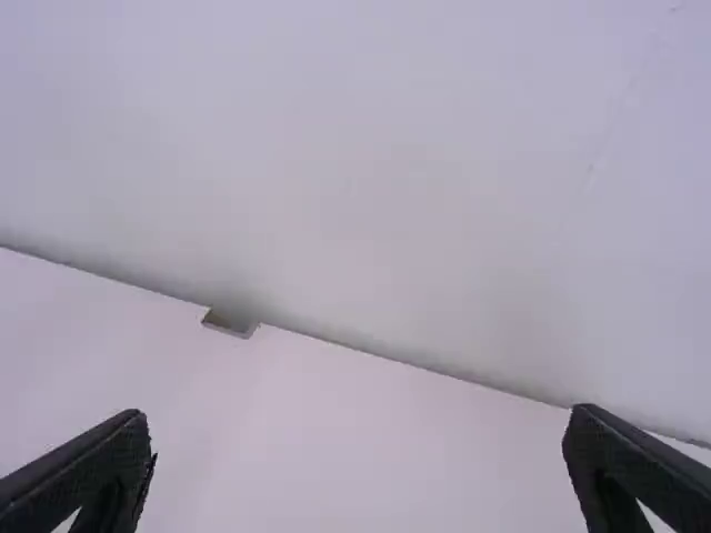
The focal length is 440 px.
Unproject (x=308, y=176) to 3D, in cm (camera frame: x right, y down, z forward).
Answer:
(-4.9, -9.6, 43.8)

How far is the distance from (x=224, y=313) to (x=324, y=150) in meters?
0.26

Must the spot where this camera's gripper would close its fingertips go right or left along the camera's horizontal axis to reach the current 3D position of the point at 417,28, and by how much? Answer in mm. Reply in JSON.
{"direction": "right", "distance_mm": 46}

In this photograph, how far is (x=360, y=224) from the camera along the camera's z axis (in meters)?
0.46

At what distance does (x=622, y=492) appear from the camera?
0.261ft

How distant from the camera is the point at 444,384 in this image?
20.15 inches

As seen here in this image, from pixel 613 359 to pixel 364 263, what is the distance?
292mm

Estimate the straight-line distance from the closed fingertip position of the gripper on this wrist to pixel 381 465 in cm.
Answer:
36.4

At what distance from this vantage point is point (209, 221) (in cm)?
50.4

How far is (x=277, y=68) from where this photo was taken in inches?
15.12

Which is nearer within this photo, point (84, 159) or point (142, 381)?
point (142, 381)

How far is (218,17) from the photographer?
1.217 ft

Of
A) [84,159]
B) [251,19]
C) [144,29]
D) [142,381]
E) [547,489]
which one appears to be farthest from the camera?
[84,159]

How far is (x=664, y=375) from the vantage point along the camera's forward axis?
47.0cm

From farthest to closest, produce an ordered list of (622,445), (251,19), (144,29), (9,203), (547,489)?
1. (9,203)
2. (547,489)
3. (144,29)
4. (251,19)
5. (622,445)

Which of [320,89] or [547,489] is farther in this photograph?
[547,489]

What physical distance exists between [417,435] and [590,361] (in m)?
0.21

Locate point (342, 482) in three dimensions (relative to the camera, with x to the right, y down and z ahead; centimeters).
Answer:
(-1.3, 19.7, 40.5)

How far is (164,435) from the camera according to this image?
0.41 metres

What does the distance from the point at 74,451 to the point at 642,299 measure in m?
0.48

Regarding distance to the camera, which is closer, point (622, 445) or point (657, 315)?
point (622, 445)

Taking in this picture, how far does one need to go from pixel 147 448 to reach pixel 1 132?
0.58m

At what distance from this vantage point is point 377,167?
414mm

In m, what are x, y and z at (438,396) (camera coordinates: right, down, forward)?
(0.093, 0.143, 0.498)

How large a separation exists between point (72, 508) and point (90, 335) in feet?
1.63

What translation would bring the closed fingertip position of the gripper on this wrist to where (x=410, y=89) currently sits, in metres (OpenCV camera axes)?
(0.044, -0.188, 0.271)

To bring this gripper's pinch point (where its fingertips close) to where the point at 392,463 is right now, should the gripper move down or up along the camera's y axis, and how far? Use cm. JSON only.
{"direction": "down", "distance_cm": 15.4}
